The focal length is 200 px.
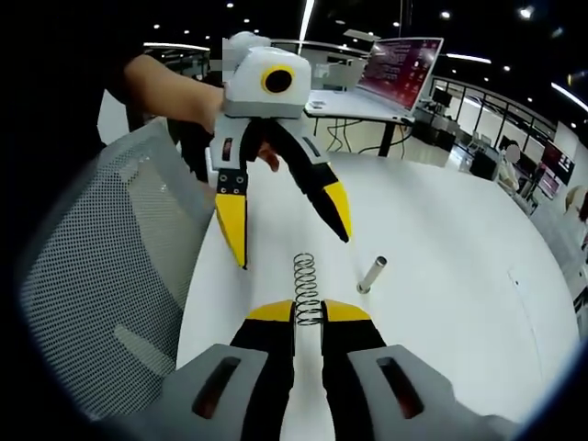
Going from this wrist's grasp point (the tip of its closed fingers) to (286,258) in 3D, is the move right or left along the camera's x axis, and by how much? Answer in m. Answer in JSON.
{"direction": "left", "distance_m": 0.024}

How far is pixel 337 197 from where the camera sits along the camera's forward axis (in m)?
0.159

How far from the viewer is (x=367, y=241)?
27.6cm

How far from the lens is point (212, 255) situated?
9.17 inches

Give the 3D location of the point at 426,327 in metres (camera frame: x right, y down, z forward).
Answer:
(0.149, 0.133, 0.171)

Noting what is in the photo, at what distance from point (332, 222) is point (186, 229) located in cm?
20.1

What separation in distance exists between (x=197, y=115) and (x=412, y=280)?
353 millimetres

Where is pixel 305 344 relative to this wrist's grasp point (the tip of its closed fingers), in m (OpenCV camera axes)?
(-0.001, 0.064, 0.036)

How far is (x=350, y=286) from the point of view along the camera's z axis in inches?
8.57

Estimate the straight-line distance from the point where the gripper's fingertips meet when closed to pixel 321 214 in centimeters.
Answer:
7.7

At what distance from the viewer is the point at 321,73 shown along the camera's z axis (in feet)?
14.347

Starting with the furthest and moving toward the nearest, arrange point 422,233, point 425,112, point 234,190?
point 425,112, point 422,233, point 234,190

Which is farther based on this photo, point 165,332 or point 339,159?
point 339,159

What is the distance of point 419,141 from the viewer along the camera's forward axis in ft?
12.905

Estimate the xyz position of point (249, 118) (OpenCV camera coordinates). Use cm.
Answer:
(-4.8, -8.8, 15.7)

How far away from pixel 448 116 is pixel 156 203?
6277 millimetres

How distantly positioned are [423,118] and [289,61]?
5.146 metres

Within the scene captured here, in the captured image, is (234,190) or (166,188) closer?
(234,190)

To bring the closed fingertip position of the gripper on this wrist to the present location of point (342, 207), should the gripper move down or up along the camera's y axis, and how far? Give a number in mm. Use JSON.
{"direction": "up", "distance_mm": 69}

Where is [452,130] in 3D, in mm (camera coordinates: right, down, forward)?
(3898, -2244, 3570)

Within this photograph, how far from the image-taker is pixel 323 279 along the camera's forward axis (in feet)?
0.731

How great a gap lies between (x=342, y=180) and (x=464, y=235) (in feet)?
0.971

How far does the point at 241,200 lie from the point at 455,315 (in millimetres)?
292

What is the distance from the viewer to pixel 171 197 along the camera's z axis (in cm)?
22.1

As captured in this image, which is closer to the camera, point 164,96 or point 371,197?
point 164,96

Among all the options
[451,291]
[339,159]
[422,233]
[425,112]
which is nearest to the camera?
[451,291]

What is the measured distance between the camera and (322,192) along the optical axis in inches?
6.22
